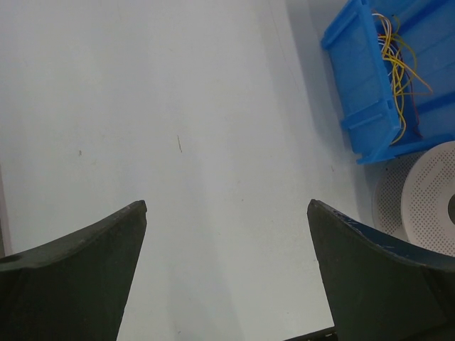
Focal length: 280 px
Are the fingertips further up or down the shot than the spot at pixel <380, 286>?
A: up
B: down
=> A
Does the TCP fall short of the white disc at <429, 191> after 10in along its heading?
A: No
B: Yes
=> A
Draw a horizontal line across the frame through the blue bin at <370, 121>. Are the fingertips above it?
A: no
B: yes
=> A
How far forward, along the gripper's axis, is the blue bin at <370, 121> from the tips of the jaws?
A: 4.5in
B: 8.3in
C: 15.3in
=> B
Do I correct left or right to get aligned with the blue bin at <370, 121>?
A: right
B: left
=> A
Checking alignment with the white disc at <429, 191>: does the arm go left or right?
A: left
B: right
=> B
